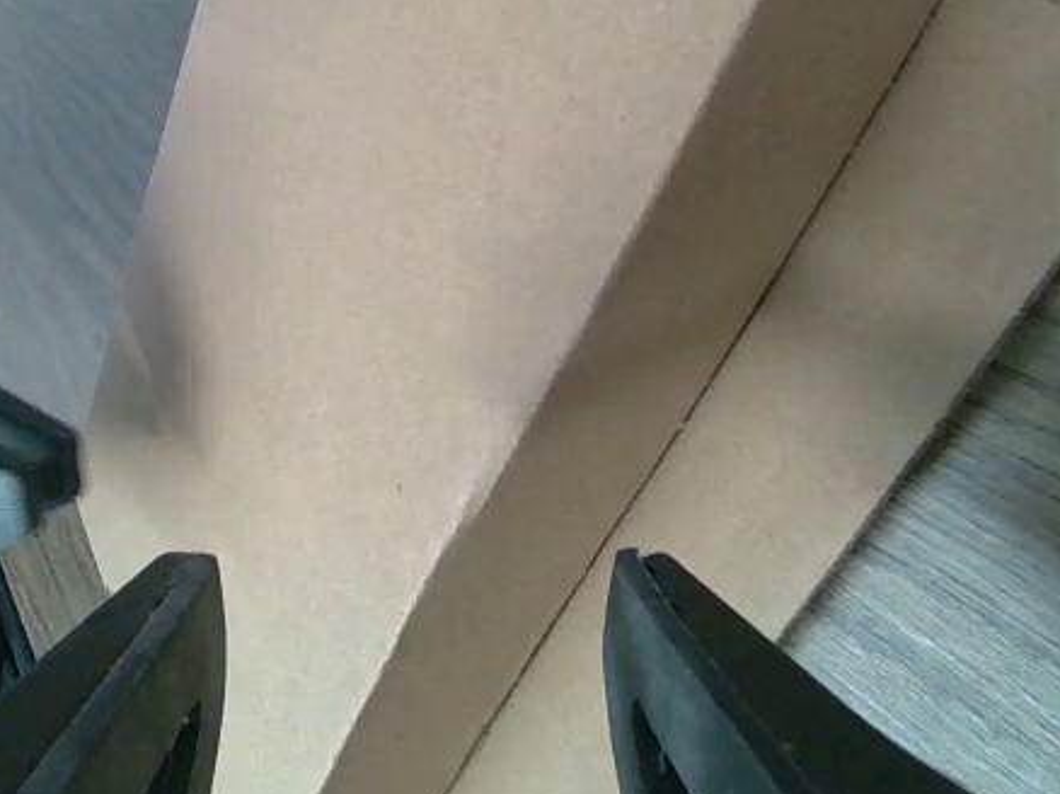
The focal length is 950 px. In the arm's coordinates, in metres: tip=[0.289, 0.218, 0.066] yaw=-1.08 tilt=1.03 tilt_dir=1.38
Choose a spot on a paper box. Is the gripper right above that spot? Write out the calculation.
Paper box: pixel (540, 59)
Where the gripper would land: (744, 550)
Error right in the image ≈ -0.005 m
Error up in the image ≈ 0.064 m
Image right, in the arm's axes = (cos(yaw), sin(yaw)) = (cos(-1.08), sin(-1.08)) = (0.471, -0.882)
Image up, in the arm's axes = (-sin(yaw), cos(yaw)) = (0.882, 0.471)
Move = error right × image right + error up × image up = -0.005 × (0.471, -0.882) + 0.064 × (0.882, 0.471) = (0.054, 0.035) m
Target = tip + move = (0.289, 0.218) + (0.054, 0.035) = (0.343, 0.253) m
Distance to move = √(0.054² + 0.035²) = 0.064 m
Lined up (within 0.02 m)? 0.064 ≥ 0.02, so no
